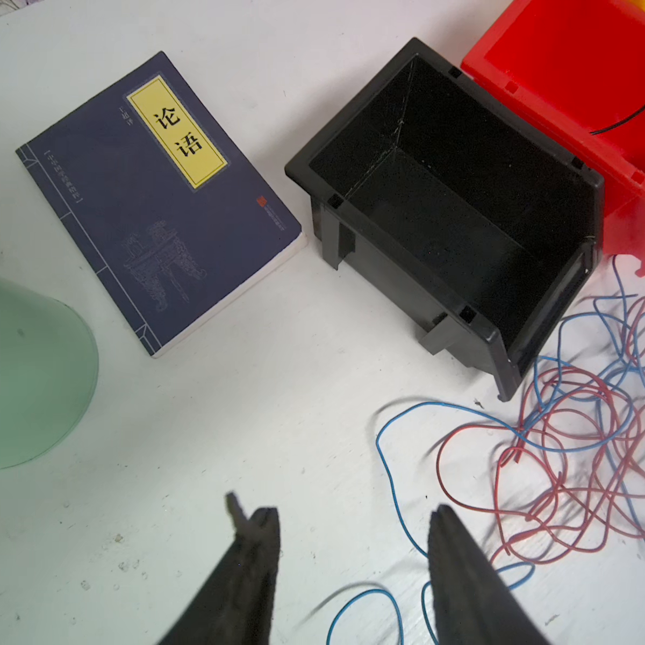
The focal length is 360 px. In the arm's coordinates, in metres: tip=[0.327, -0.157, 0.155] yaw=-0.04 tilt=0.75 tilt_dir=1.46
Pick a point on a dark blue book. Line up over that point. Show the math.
Dark blue book: pixel (181, 227)
Going straight down, the gripper lands at: (342, 467)
Offset right in the picture ~ -0.113 m
Offset up in the picture ~ 0.151 m
Picture right, in the arm's axes = (cos(yaw), sin(yaw)) = (cos(-0.04), sin(-0.04)) = (0.999, -0.040)
Picture up, in the arm's axes = (-sin(yaw), cos(yaw)) = (0.040, 0.999)
Move = offset right * picture right + offset up * picture up = -0.113 * (0.999, -0.040) + 0.151 * (0.040, 0.999) = (-0.107, 0.155) m
New position = tip + move = (0.327, -0.157) + (-0.107, 0.155) = (0.220, -0.002) m
Distance to move = sqrt((-0.107)**2 + 0.155**2) = 0.188 m
Lined up to begin with (within 0.02 m)? 0.188 >= 0.02, so no
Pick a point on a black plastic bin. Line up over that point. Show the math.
Black plastic bin: pixel (457, 207)
Going straight down, the gripper lands at: (342, 467)
Offset right in the picture ~ 0.089 m
Offset up in the picture ~ 0.177 m
Picture right, in the arm's axes = (cos(yaw), sin(yaw)) = (cos(-0.04), sin(-0.04)) = (0.999, -0.040)
Picture up, in the arm's axes = (-sin(yaw), cos(yaw)) = (0.040, 0.999)
Move = offset right * picture right + offset up * picture up = 0.089 * (0.999, -0.040) + 0.177 * (0.040, 0.999) = (0.096, 0.173) m
New position = tip + move = (0.327, -0.157) + (0.096, 0.173) = (0.423, 0.016) m
Distance to move = sqrt(0.096**2 + 0.173**2) = 0.198 m
Lined up to begin with (within 0.02 m)? 0.198 >= 0.02, so no
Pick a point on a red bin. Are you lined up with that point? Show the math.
Red bin: pixel (575, 61)
Going straight down, the gripper lands at: (342, 467)
Offset right in the picture ~ 0.186 m
Offset up in the picture ~ 0.287 m
Picture right, in the arm's axes = (cos(yaw), sin(yaw)) = (cos(-0.04), sin(-0.04)) = (0.999, -0.040)
Picture up, in the arm's axes = (-sin(yaw), cos(yaw)) = (0.040, 0.999)
Move = offset right * picture right + offset up * picture up = 0.186 * (0.999, -0.040) + 0.287 * (0.040, 0.999) = (0.197, 0.279) m
New position = tip + move = (0.327, -0.157) + (0.197, 0.279) = (0.524, 0.122) m
Distance to move = sqrt(0.197**2 + 0.279**2) = 0.342 m
Lined up (within 0.02 m)? 0.342 >= 0.02, so no
